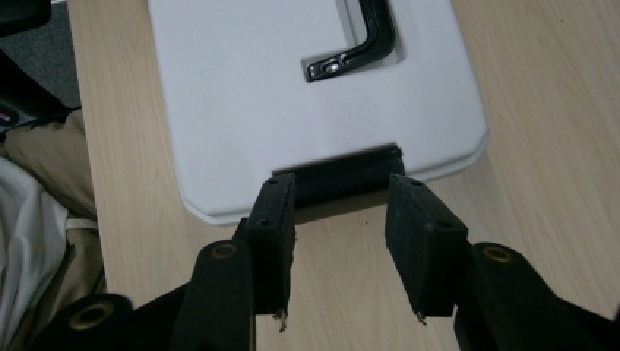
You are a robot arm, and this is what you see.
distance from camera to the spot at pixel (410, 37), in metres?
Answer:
Roughly 0.181 m.
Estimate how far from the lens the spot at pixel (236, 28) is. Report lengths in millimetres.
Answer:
Roughly 185 mm.
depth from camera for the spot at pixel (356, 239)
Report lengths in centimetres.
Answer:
Roughly 30.8 cm.
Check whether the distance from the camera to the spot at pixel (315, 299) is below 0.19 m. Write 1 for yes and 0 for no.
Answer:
0
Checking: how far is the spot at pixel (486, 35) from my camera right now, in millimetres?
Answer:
Roughly 331 mm.
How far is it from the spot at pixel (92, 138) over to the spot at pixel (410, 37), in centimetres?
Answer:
Roughly 33.2 cm.
